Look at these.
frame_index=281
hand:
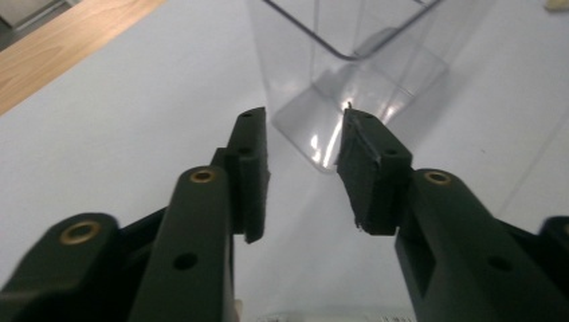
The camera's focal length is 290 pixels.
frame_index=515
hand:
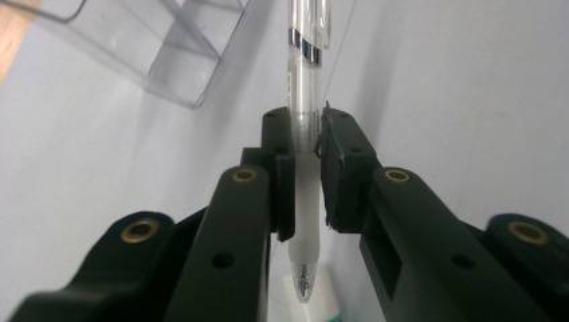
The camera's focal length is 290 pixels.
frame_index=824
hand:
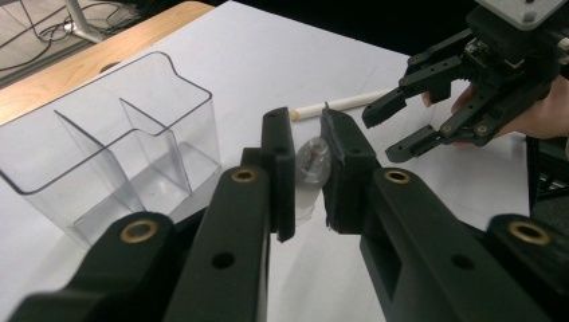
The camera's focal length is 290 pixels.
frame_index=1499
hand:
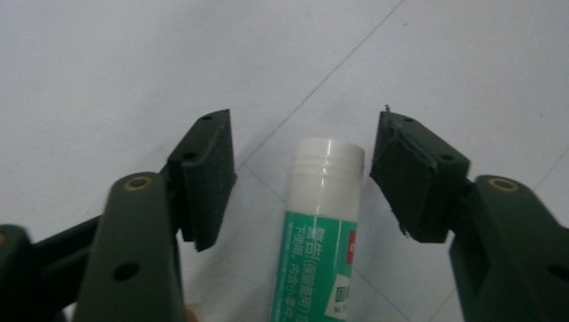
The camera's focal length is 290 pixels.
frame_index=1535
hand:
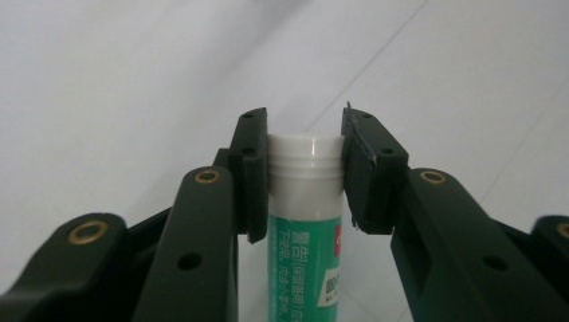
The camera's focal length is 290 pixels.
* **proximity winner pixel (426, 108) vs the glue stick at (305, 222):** the glue stick at (305, 222)
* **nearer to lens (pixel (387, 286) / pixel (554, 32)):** pixel (387, 286)
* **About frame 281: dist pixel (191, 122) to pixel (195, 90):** 3 centimetres
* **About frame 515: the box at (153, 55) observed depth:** 23 centimetres
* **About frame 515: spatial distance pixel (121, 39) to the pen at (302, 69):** 23 centimetres
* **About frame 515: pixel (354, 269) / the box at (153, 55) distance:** 22 centimetres
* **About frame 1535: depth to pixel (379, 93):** 16 centimetres
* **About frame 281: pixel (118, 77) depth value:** 22 centimetres
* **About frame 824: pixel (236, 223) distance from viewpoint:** 6 centimetres
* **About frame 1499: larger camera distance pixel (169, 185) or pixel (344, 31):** pixel (344, 31)
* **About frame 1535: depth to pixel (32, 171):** 16 centimetres
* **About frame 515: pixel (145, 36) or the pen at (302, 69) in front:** the pen at (302, 69)
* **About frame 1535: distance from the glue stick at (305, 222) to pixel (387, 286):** 7 centimetres
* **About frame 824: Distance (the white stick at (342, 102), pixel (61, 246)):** 31 centimetres
